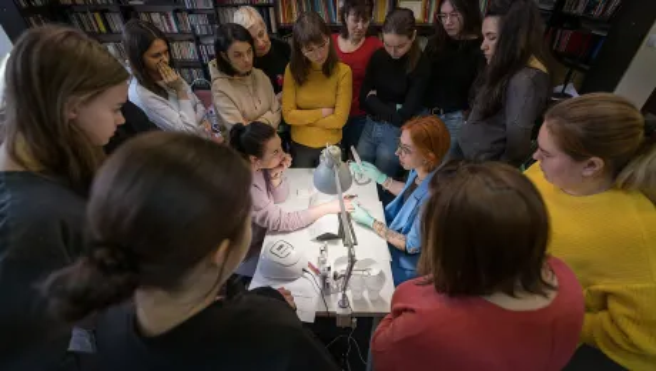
[request] Find the depth of the woman in yellow sweater at (x=314, y=90). Measure in m. Answer in JSON.
[reply] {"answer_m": 1.93}
[request] Find the depth of the desk lamp. Measure in m. Answer in JSON.
[reply] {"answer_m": 1.18}
[request] Find the depth of the woman in blue jeans at (x=391, y=90). Measure in m. Answer in JSON.
[reply] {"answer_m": 1.98}
[request] Find the depth of the point at (x=636, y=29). Measure in m. Answer in JSON.
[reply] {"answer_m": 2.44}
[request] Find the depth of the point at (x=516, y=30). Measure in m. Answer in JSON.
[reply] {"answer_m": 1.44}
